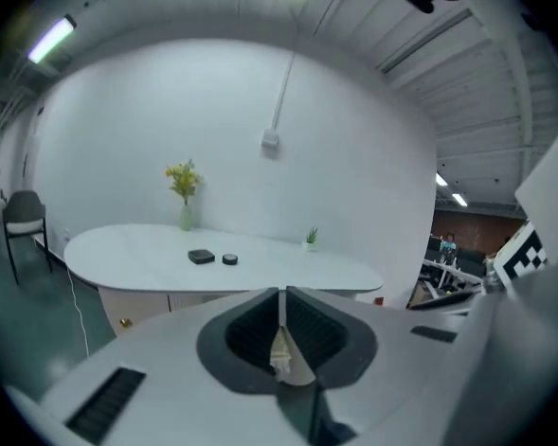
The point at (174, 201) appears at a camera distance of 687 mm.
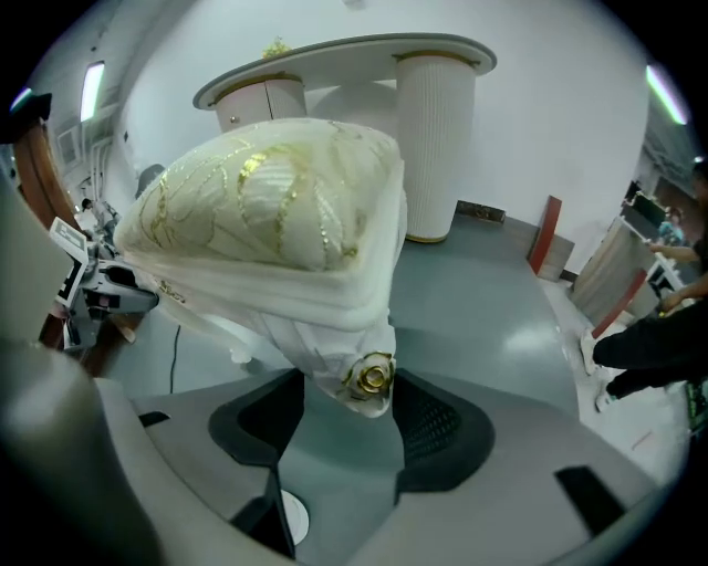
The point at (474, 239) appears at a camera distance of 722 mm.
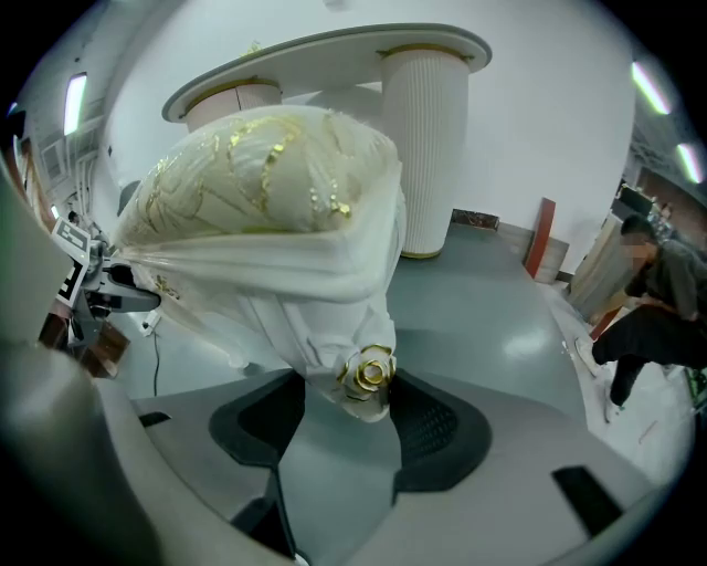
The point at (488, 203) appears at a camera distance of 784 mm.
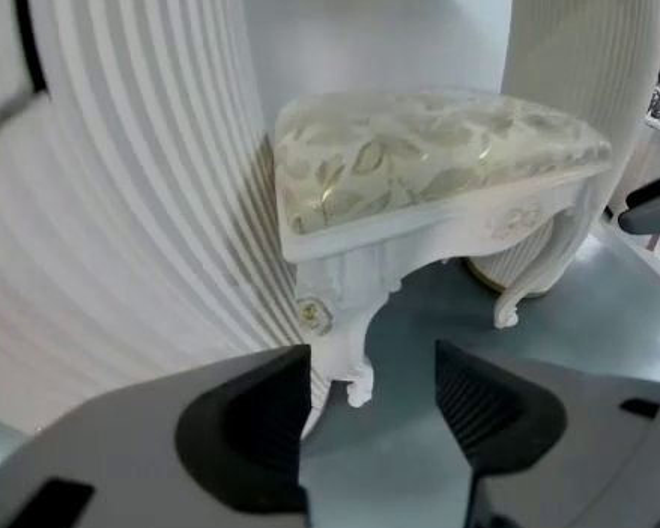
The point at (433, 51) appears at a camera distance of 411 mm.
